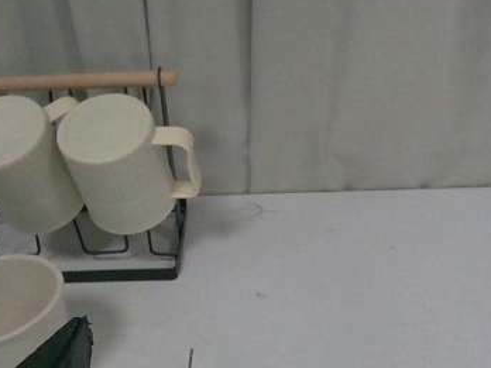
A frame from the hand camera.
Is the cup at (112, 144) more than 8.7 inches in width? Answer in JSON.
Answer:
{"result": false}
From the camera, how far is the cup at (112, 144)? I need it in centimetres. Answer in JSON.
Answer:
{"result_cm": 43.3}
